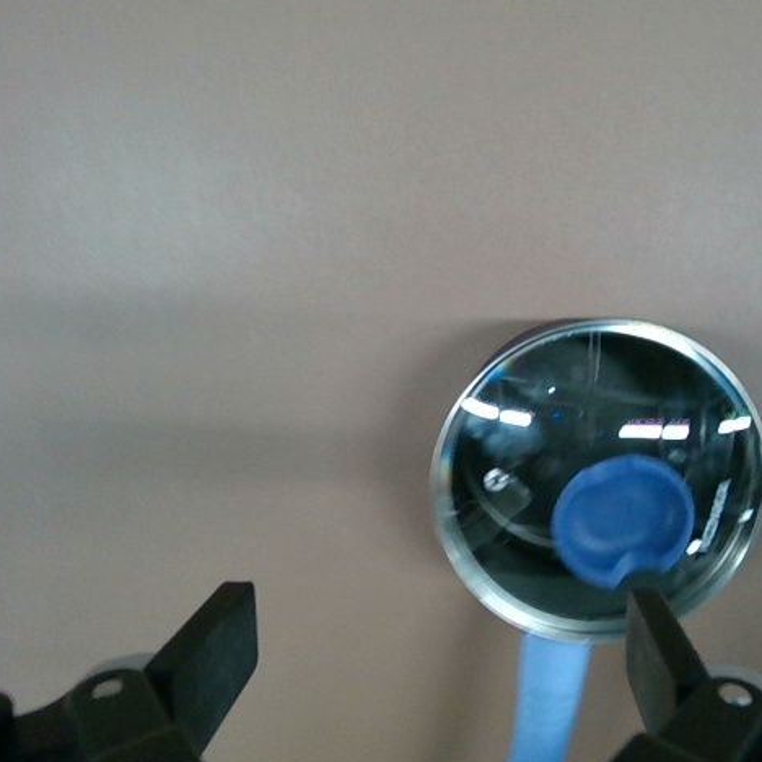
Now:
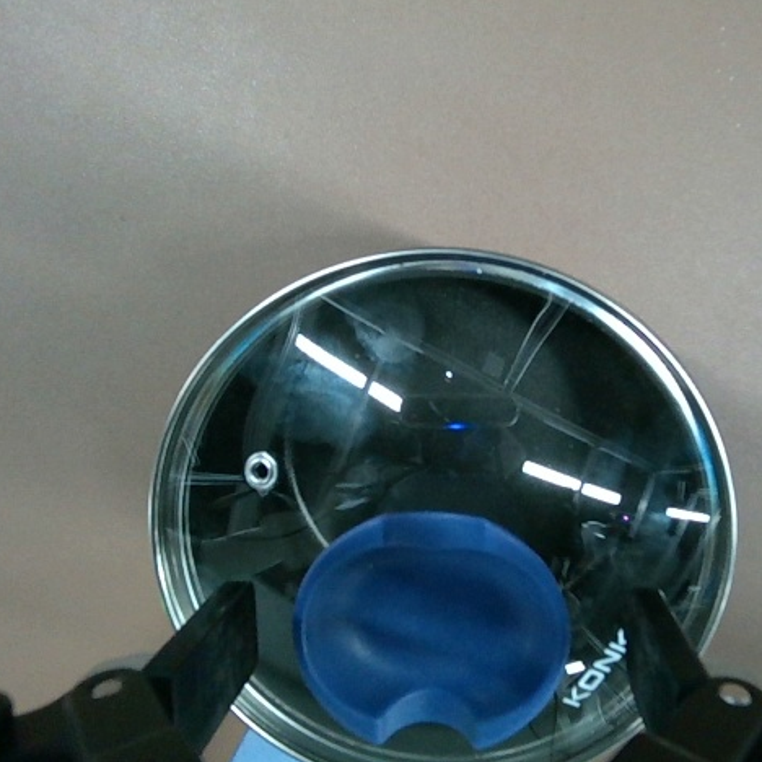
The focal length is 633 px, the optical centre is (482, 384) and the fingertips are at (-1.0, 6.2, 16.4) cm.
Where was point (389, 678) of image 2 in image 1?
[611, 552]
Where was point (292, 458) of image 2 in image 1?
[510, 466]
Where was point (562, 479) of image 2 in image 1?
[648, 431]
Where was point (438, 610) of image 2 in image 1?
[622, 510]
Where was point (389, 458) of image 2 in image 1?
[559, 448]
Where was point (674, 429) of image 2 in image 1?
[703, 378]
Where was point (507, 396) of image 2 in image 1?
[593, 391]
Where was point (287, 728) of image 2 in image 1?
[549, 620]
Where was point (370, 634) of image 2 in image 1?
[594, 533]
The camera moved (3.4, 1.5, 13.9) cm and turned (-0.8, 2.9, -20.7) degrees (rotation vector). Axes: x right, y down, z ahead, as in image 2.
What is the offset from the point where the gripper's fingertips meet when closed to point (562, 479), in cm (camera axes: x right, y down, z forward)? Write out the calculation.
In image 1: (648, 431)
Lens distortion: small
Without the rotation = (648, 431) rotated by (0.8, -2.9, 20.7) degrees = (589, 471)
Parallax in x = 589 - 562 = 27 px
Pixels from centre = 589 - 482 = 107 px
Depth = (focal length × move right - pixels from centre × move ahead) / parallax = (633 × 3.4 - 107 × 13.9) / 27 = (2152.2 - 1487.3) / 27 = 664.9 / 27 = 24.6 cm
Right of the camera = (x - centre x) × depth / focal length = (562 - 482) × 24.6 / 633 = 3.1 cm
Down from the camera = (y - centre y) × depth / focal length = (479 - 384) × 24.6 / 633 = 3.7 cm
Offset = (right, down, depth) - fingertips = (3.1, 3.7, 24.6) - (-1.0, 6.2, 16.4) = (4.1, -2.5, 8.2) cm
Between the fingers? no
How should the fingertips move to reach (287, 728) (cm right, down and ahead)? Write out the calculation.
In image 1: (549, 620)
Lens distortion: small
Without the rotation = (549, 620) rotated by (0.8, -2.9, 20.7) degrees = (432, 613)
Parallax in x = 432 - 287 = 145 px
Pixels from centre = 432 - 482 = -50 px
Depth = (focal length × move right - pixels from centre × move ahead) / parallax = (633 × 3.4 - (-50) × 13.9) / 145 = (2152.2 - (-695)) / 145 = 2847.2 / 145 = 19.6 cm
Right of the camera ≈ -6.1 cm
Down from the camera ≈ 10.8 cm
Offset = (right, down, depth) - fingertips = (-6.1, 10.8, 19.6) - (-1.0, 6.2, 16.4) = (-5.1, 4.6, 3.2) cm
Between the fingers? no
